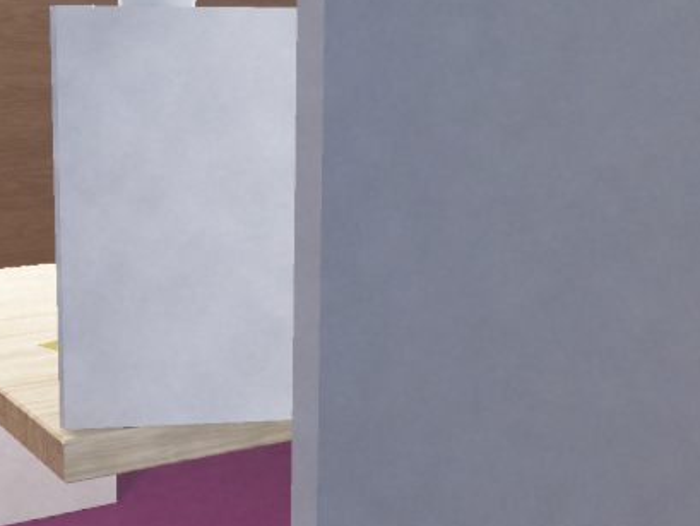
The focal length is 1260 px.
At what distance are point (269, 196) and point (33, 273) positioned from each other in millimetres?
544

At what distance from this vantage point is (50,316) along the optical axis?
1.099 meters

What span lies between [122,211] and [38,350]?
0.822 feet

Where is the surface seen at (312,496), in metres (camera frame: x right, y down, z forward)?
(-0.016, 0.095, 0.515)

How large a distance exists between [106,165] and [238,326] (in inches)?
5.32

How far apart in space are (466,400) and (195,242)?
30.1cm

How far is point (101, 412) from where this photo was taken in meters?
0.809

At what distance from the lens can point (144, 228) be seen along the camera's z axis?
2.594 ft

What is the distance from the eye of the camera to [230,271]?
80.8 centimetres

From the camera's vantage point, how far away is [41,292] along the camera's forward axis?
46.83 inches

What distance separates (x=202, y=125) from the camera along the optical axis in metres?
0.786

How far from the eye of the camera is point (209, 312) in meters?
0.811

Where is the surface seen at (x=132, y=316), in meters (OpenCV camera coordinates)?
(-0.139, 0.034, 0.800)

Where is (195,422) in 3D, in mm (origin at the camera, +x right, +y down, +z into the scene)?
(-101, 105, 823)

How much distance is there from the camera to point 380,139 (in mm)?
499

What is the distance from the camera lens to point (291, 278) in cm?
81.8
